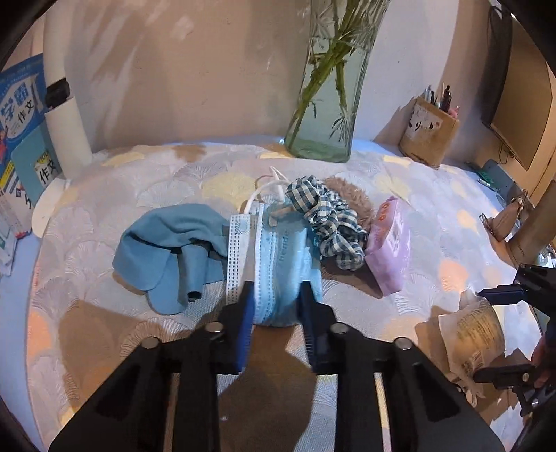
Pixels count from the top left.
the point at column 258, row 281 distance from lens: 12 centimeters
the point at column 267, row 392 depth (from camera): 9 centimeters
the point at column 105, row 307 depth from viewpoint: 10 centimeters
